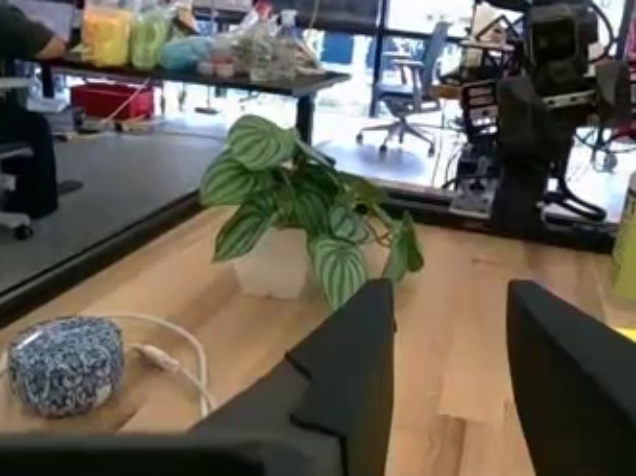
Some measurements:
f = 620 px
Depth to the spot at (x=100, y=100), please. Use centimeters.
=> I'd estimate 386.8 cm.
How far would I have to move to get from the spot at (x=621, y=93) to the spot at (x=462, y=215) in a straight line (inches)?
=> Roughly 10.2 in in a straight line.
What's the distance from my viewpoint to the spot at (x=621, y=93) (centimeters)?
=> Roughly 51.9 cm from the viewpoint.
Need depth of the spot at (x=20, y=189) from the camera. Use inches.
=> I'd say 102.4 in.
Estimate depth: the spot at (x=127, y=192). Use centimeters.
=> 273.9 cm or so.
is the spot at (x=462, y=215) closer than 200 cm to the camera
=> Yes
